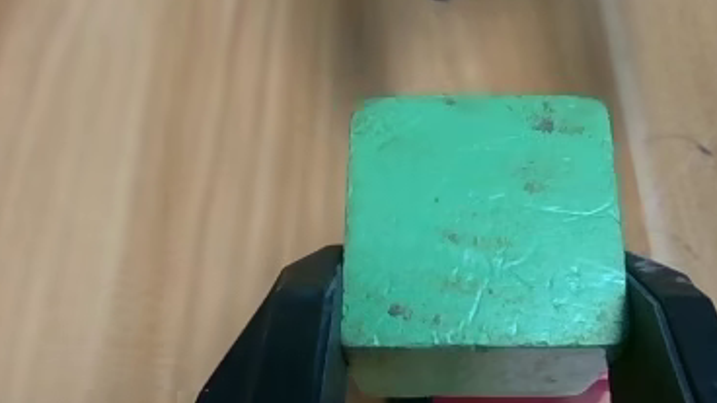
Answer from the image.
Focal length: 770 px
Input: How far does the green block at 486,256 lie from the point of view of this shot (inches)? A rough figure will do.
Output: 4 in
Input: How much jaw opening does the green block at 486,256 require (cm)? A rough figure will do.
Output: 4 cm
